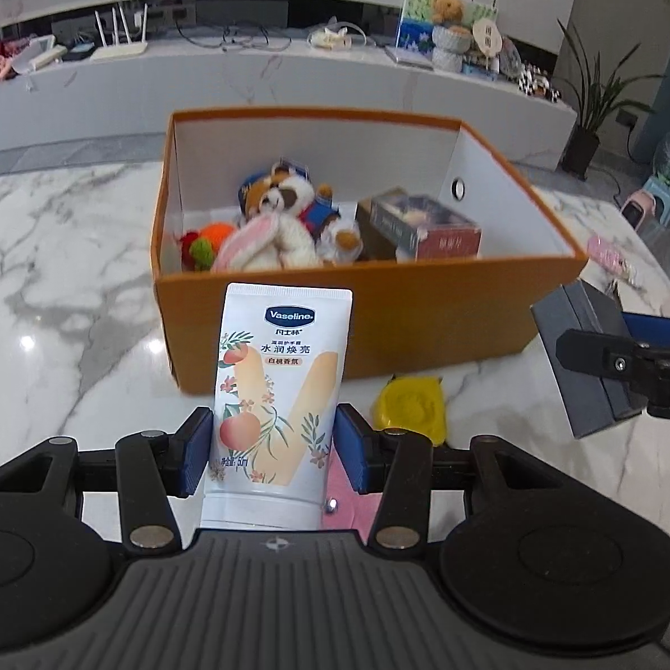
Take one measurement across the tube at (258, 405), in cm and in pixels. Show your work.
True span ≈ 4.2 cm
Edge pixels: (213, 401), (334, 414)
Span in the image = √((334 - 213)² + (414 - 401)²) = 122 px
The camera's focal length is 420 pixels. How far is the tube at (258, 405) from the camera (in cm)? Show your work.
Distance = focal length × true span / span in the image = 420 × 4.2 / 122 = 14.5 cm
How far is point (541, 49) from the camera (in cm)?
125.7
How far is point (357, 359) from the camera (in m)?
0.281
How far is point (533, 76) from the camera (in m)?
1.239
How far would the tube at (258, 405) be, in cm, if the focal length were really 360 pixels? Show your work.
Distance = focal length × true span / span in the image = 360 × 4.2 / 122 = 12.4 cm
